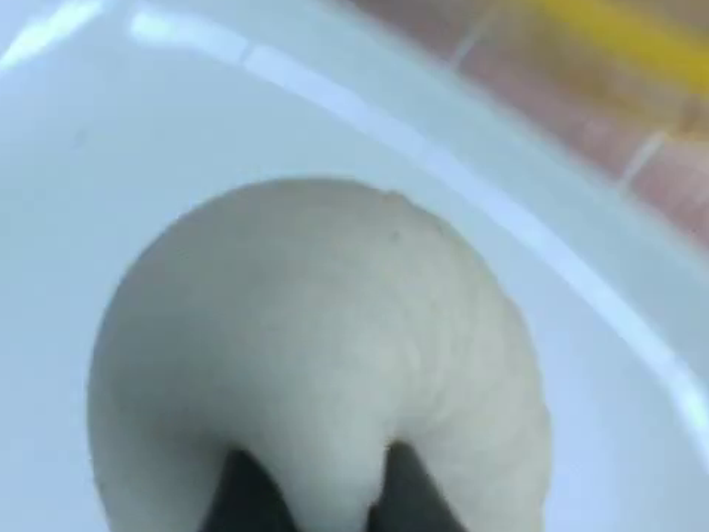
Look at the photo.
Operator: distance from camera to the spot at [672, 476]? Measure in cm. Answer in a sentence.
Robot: It's roughly 29.9 centimeters from the lens.
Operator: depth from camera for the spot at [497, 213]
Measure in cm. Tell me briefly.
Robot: Looks like 32.3 centimeters.
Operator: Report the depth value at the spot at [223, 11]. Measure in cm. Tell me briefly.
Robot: Maybe 34.6 centimeters.
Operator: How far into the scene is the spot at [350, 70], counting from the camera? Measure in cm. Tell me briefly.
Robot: Looks like 33.6 centimeters.
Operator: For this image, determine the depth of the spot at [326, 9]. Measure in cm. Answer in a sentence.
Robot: That's 33.8 centimeters.
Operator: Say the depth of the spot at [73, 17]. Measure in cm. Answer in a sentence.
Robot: It's 34.7 centimeters away.
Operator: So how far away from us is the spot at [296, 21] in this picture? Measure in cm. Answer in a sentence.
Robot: The spot at [296, 21] sits about 34.1 centimeters away.
